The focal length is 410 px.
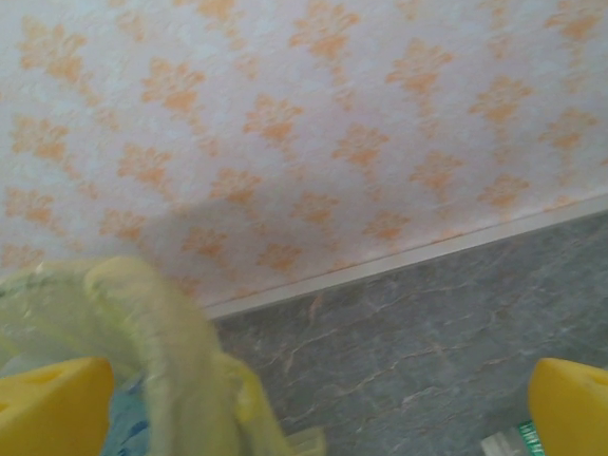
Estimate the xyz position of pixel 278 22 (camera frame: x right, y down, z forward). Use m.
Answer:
(-0.021, -0.168, 0.334)

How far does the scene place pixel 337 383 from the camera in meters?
0.436

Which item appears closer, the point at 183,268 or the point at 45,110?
the point at 45,110

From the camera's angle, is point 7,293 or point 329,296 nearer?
point 7,293

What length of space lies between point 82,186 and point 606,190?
0.595m

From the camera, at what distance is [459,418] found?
0.372 m

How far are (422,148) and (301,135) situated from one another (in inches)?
5.08

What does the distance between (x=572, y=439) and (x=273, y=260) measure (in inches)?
18.46

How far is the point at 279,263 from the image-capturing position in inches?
21.39

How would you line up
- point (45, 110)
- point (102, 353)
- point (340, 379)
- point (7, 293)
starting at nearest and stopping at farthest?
point (7, 293) → point (102, 353) → point (45, 110) → point (340, 379)

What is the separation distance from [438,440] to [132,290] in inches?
12.07

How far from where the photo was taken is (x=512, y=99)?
393 mm

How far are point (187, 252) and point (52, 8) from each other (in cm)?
28.6

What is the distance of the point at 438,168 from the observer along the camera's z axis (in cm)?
44.9

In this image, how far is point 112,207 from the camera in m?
0.462

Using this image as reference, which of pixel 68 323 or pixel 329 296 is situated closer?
pixel 68 323

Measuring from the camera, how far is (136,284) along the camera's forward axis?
0.210 meters

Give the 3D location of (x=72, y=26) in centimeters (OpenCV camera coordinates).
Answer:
(-18.3, -15.9, 32.9)

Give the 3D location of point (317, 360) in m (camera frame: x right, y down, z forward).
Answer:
(0.015, 0.148, 0.462)

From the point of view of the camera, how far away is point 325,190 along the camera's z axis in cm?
46.2

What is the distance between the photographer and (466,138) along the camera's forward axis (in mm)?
424

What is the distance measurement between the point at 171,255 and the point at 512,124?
0.420 meters

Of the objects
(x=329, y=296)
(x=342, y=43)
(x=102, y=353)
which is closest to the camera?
(x=102, y=353)
